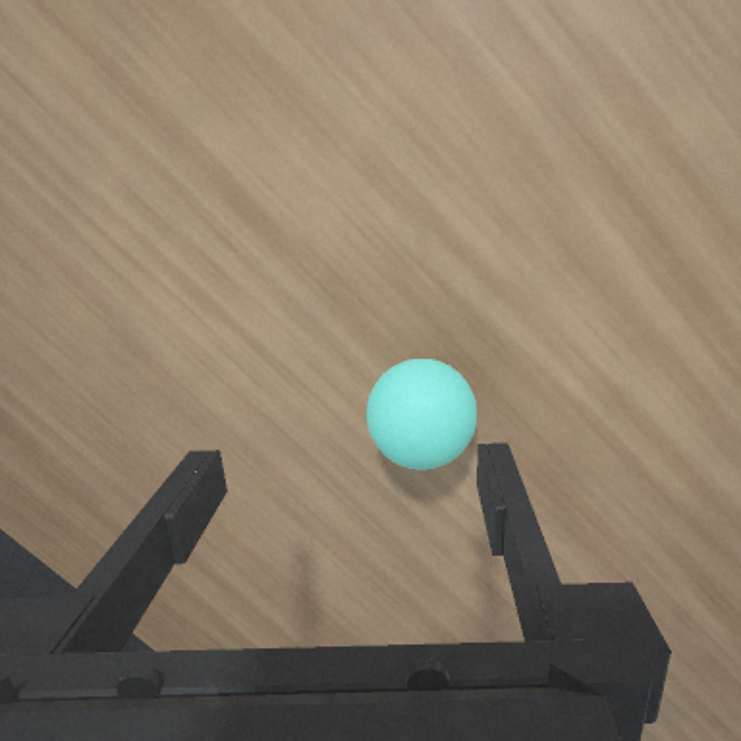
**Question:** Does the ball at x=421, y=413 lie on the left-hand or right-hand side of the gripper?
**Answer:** right

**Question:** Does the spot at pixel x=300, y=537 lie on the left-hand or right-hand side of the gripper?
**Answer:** left

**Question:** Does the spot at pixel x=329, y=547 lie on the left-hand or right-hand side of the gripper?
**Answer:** left

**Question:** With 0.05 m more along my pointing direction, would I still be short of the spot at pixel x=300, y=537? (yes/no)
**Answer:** yes

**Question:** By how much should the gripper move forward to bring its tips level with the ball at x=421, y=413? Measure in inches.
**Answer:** 1.5 in

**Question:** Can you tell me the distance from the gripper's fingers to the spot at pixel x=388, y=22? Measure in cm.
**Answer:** 13.7 cm

